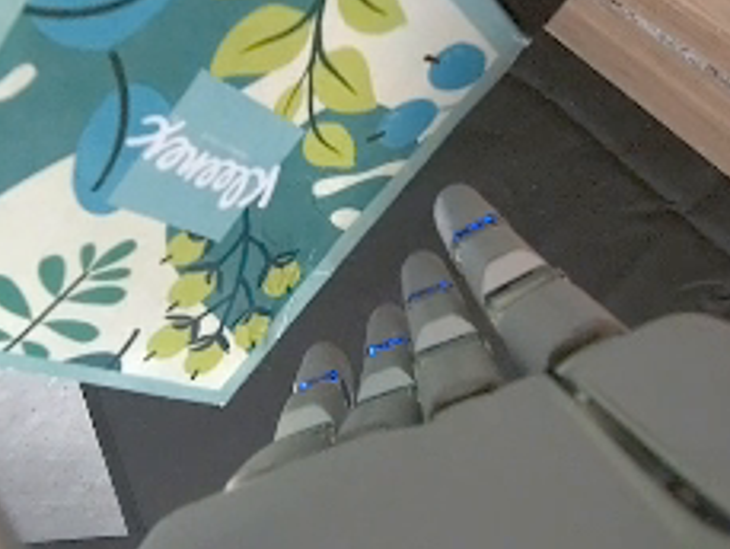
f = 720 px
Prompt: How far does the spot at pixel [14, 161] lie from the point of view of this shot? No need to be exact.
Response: About 13 cm from the camera.

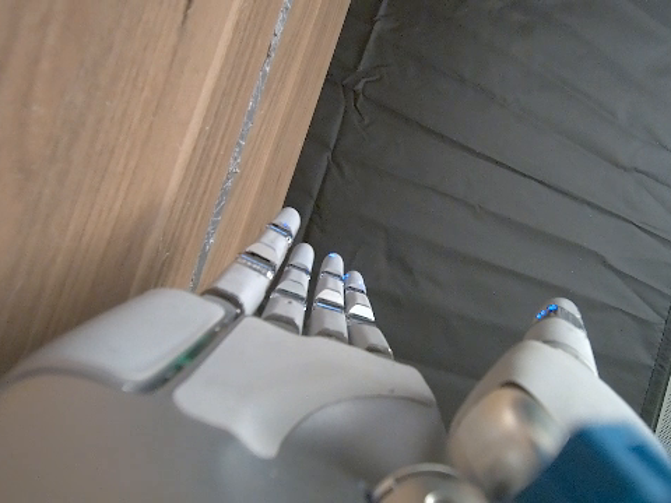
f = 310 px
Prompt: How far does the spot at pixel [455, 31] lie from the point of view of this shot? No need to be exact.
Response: About 56 cm from the camera.

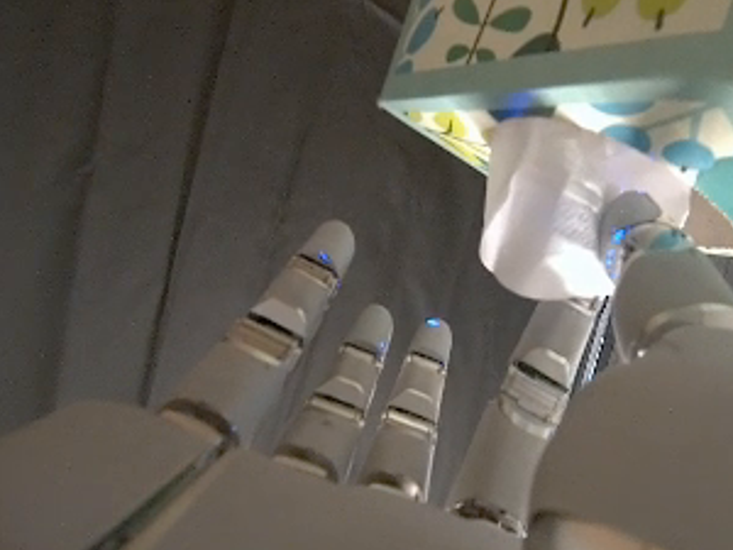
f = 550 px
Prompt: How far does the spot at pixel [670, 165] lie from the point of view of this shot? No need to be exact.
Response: About 12 cm from the camera.

